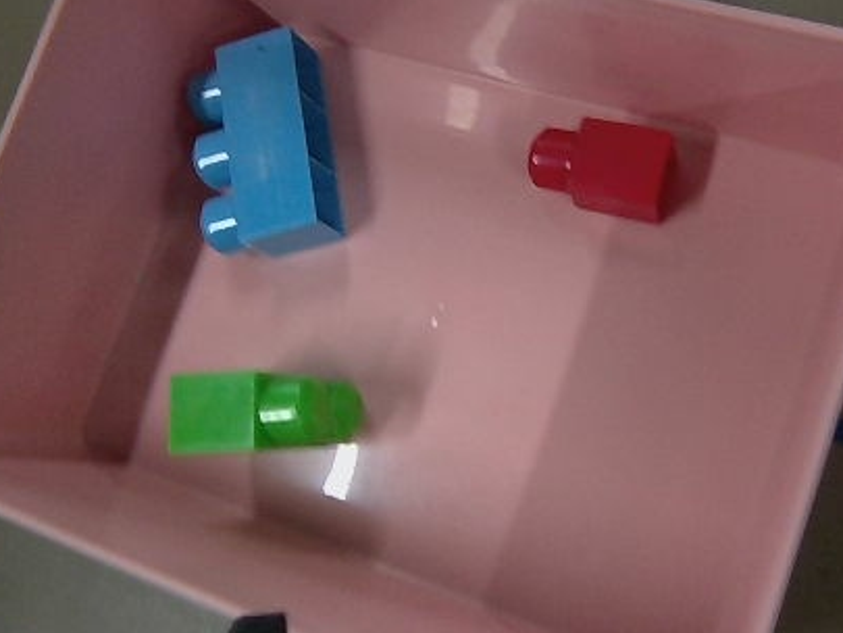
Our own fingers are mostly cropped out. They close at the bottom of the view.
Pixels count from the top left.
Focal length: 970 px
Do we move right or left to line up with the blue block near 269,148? Left
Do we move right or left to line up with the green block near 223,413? Left
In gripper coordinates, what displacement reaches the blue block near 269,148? Left 11.8 cm, up 8.7 cm and forward 27.9 cm
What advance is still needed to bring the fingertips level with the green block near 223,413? 22.4 cm
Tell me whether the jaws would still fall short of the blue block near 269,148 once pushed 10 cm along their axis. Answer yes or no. Yes
